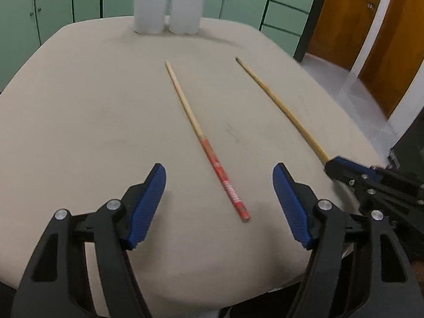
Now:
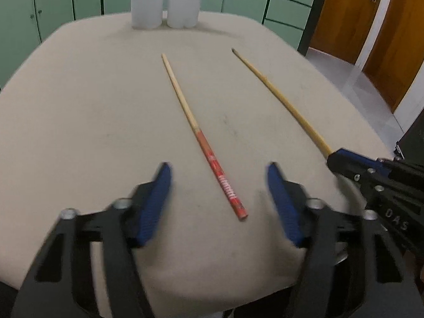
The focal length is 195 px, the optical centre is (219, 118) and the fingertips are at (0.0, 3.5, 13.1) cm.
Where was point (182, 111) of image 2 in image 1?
[187, 118]
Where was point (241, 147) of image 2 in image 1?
[244, 154]
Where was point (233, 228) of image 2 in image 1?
[236, 230]
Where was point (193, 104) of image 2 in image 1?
[198, 112]
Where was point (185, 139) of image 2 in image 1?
[190, 145]
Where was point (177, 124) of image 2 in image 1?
[182, 131]
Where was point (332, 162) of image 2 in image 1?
[330, 168]
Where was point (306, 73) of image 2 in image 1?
[303, 83]
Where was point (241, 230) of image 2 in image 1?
[244, 232]
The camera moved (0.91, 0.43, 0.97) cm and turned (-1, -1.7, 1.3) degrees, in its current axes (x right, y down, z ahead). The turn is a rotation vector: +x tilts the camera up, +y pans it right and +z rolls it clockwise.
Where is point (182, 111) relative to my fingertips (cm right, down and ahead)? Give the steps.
Match in image 1: (187, 118)
Lens distortion: small
Corrected for the turn = (187, 118) rotated by (1, 1.7, -1.3) degrees = (193, 115)
Disparity in x = 193 - 182 = 11 px
Pixels from centre = 193 - 219 = -26 px
Depth = (focal length · move right - pixels from centre · move ahead) / disparity = (195 · 0.91 - (-26) · 0.97) / 11 = (177.45 - (-25.22)) / 11 = 202.67 / 11 = 18.4 cm
Right of the camera = (x - centre x) · depth / focal length = (182 - 219) · 18.4 / 195 = -3.5 cm
Down from the camera = (y - centre y) · depth / focal length = (111 - 118) · 18.4 / 195 = -0.7 cm
Offset = (right, down, depth) - fingertips = (-3.5, -0.7, 18.4) - (0.0, 3.5, 13.1) = (-3.5, -4.2, 5.3) cm
Between the fingers? no
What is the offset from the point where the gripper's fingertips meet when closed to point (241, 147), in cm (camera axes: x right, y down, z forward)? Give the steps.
Match in image 1: (244, 154)
Lens distortion: too large to triangulate
Depth ≈ 16.3 cm
Right of the camera = (x - centre x) · depth / focal length = (241 - 219) · 16.3 / 195 = 1.8 cm
Down from the camera = (y - centre y) · depth / focal length = (147 - 118) · 16.3 / 195 = 2.4 cm
Offset = (right, down, depth) - fingertips = (1.8, 2.4, 16.3) - (0.0, 3.5, 13.1) = (1.8, -1.1, 3.2) cm
Between the fingers? no
